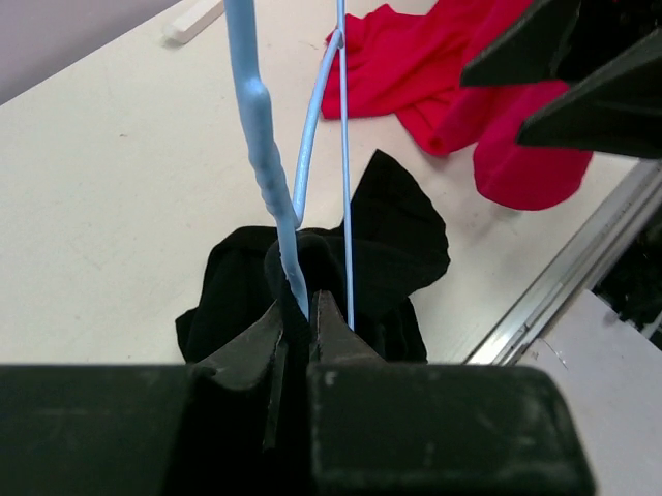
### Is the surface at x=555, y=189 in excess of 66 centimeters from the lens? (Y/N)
N

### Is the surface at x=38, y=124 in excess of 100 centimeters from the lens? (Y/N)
N

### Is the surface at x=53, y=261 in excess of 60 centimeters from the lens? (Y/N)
N

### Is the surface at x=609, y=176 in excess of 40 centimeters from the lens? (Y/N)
Y

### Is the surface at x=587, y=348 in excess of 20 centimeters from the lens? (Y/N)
Y

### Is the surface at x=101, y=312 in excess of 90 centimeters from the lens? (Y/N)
N

